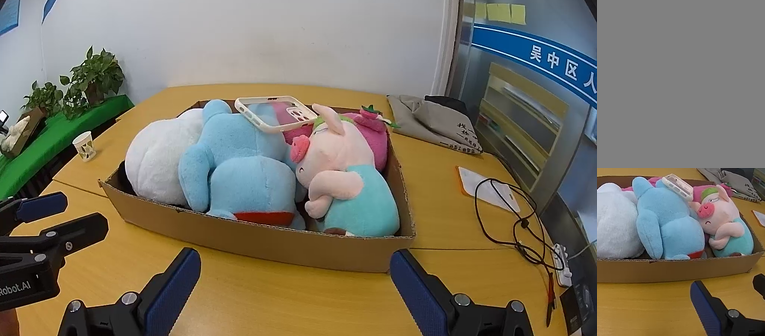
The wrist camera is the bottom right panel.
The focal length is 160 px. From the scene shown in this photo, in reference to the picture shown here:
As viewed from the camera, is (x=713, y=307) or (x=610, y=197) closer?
(x=713, y=307)

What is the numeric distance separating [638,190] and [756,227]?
1.513 ft

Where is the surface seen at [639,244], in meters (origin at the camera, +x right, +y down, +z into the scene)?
(-0.067, -0.012, 0.247)

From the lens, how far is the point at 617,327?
0.682 ft

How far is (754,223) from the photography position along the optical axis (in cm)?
55.0

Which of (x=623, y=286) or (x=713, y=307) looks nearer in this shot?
(x=713, y=307)

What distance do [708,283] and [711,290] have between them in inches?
0.73

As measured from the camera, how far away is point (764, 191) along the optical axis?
2.554 ft

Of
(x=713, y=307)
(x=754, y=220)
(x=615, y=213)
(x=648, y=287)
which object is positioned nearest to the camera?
(x=713, y=307)

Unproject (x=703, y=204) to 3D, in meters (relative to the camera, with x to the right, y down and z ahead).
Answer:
(0.047, -0.091, 0.298)

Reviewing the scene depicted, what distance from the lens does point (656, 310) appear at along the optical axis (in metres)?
0.249

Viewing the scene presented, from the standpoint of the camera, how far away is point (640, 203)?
0.808 ft

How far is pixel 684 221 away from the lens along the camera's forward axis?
259 mm

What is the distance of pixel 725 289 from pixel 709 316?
23.7cm

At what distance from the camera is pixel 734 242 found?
294 millimetres

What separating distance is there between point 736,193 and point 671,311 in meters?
0.626

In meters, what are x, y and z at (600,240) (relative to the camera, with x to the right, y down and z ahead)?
(-0.118, -0.016, 0.207)

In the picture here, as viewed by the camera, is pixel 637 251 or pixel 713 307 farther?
pixel 637 251

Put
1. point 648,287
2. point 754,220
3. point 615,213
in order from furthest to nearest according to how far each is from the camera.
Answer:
point 754,220 → point 648,287 → point 615,213

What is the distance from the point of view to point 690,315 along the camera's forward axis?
0.847ft

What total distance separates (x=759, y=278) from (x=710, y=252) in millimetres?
217

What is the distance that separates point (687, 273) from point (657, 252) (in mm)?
71

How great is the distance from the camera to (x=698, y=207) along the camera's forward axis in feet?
1.069
